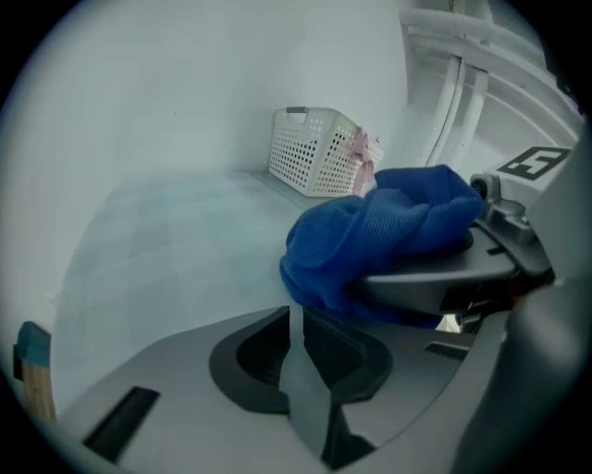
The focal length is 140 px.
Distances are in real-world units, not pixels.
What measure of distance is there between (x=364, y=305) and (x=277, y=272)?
0.333 feet

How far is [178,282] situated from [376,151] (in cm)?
57.2

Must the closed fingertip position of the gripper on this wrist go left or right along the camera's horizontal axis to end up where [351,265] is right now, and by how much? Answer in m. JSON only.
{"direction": "right", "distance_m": 0.021}

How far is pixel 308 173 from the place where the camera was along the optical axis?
331 mm

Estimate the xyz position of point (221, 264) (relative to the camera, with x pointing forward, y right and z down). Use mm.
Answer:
(144, -83, 29)

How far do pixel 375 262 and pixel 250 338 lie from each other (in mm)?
77

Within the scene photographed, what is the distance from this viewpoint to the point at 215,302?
111 millimetres

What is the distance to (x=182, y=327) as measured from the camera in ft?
0.278

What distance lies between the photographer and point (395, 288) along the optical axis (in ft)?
0.212

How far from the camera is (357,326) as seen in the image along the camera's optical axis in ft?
0.218

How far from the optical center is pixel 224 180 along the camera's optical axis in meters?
0.328

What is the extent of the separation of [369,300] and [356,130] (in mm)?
383

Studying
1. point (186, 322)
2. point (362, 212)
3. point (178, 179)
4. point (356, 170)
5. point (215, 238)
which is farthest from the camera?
point (356, 170)

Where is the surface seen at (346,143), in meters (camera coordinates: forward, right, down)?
(0.298, 0.125, -0.238)

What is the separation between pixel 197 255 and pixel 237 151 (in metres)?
0.386

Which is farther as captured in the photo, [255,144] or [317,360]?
[255,144]

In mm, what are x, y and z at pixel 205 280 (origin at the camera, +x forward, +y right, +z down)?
(123, -91, 43)

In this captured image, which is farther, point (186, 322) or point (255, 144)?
point (255, 144)

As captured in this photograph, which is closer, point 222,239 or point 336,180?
point 222,239

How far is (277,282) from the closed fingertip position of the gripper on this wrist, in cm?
4.6

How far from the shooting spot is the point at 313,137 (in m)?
0.286

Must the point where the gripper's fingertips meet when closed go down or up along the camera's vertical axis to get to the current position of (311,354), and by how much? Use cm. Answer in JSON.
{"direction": "down", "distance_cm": 3.3}

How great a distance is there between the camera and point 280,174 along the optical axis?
0.422 m

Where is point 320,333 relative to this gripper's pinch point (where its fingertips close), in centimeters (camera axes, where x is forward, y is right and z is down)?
(-3.2, 0.7, 0.7)

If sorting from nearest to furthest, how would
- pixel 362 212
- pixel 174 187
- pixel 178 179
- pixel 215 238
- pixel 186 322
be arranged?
pixel 362 212 → pixel 186 322 → pixel 215 238 → pixel 174 187 → pixel 178 179

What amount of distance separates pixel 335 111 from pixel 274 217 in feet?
0.846

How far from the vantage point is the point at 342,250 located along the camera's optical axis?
66 millimetres
